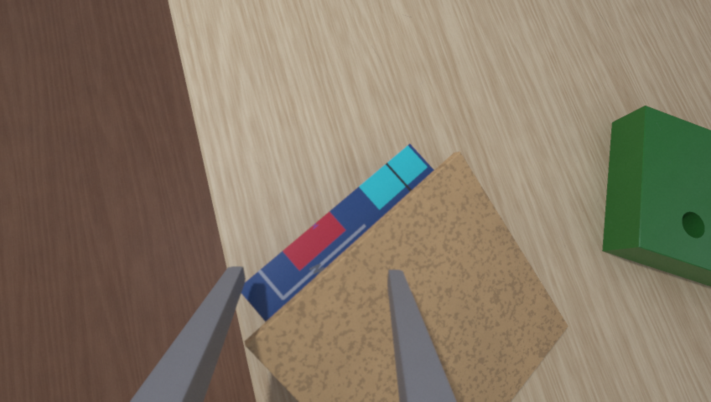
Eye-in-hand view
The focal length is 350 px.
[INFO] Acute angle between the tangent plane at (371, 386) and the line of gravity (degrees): 72
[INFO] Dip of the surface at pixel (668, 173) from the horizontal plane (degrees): 0
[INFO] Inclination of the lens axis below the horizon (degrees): 73
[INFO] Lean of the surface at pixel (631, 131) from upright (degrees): 0
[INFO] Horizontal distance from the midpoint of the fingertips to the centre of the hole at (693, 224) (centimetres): 24
